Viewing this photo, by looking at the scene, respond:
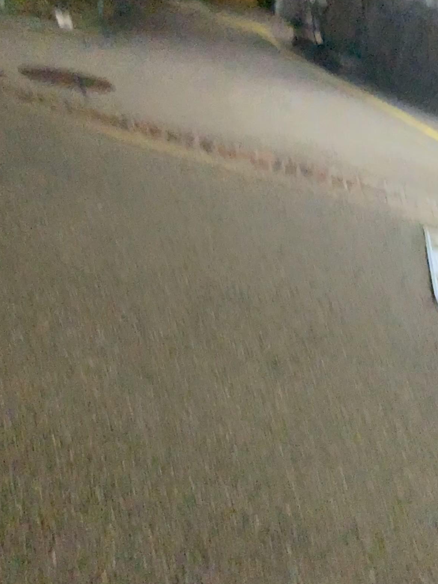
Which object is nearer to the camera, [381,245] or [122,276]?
[122,276]

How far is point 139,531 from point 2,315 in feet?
4.03

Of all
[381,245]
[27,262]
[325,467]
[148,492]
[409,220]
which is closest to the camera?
[148,492]

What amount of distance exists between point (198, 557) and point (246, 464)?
42 cm

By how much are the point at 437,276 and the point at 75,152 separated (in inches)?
111

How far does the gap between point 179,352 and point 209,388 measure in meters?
0.26

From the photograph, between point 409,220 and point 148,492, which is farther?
point 409,220

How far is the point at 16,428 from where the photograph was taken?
209 centimetres

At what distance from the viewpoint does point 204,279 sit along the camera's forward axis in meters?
3.26

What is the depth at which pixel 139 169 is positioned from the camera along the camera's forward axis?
4.56m

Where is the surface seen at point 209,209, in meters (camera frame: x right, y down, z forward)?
(-0.06, -0.58, 4.15)

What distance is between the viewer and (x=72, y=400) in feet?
7.41

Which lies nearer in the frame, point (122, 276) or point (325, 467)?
point (325, 467)

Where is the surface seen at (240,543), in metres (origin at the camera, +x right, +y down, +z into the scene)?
(0.07, 0.77, 1.87)

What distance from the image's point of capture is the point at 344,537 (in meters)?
1.96

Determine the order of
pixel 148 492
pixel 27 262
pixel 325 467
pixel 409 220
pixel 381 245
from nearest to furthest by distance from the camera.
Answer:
pixel 148 492, pixel 325 467, pixel 27 262, pixel 381 245, pixel 409 220

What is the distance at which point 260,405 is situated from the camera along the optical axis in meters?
2.45

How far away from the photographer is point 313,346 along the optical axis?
2896 mm

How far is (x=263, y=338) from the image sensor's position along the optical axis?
9.45ft

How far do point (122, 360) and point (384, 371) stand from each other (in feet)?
3.99

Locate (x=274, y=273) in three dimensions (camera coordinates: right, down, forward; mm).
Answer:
(326, -108, 3485)

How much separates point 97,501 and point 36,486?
0.65 feet

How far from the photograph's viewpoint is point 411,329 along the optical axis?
320cm
